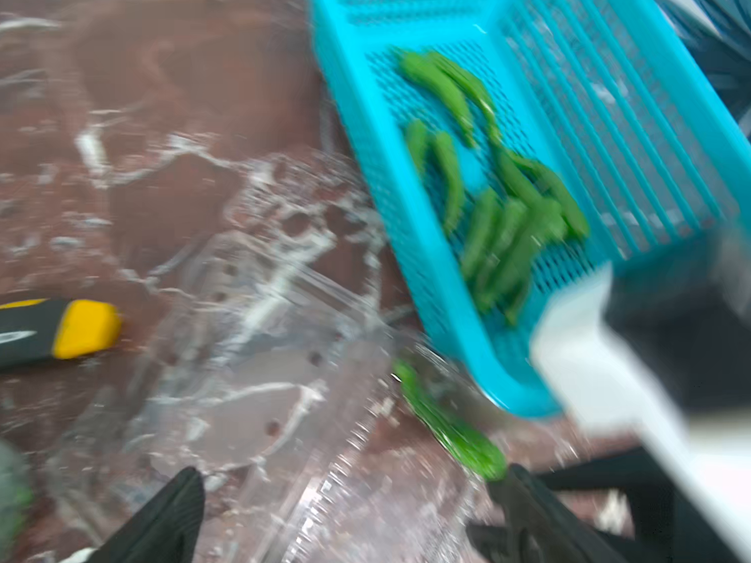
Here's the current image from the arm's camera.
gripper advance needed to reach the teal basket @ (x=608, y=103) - 262 mm.
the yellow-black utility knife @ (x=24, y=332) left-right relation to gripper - Left.
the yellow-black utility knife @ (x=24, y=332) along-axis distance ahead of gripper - 96 mm.
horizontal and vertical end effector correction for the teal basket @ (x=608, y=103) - Right by 221 mm; up by 90 mm.
